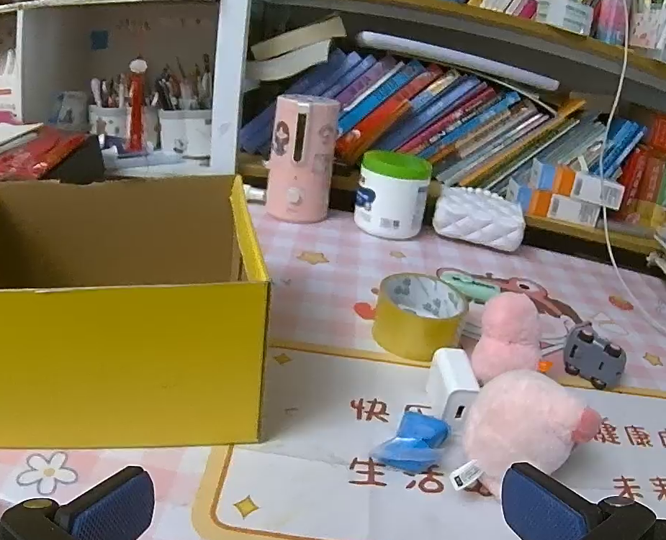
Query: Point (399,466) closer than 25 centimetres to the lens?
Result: no
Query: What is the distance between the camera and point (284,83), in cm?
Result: Roughly 81.5 centimetres from the viewpoint.
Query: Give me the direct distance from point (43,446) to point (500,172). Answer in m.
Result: Best guess: 0.744 metres.
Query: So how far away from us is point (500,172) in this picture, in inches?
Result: 32.4 inches, roughly.
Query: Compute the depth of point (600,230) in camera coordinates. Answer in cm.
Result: 78.7 centimetres from the camera.
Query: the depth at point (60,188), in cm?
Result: That's 43.3 centimetres.
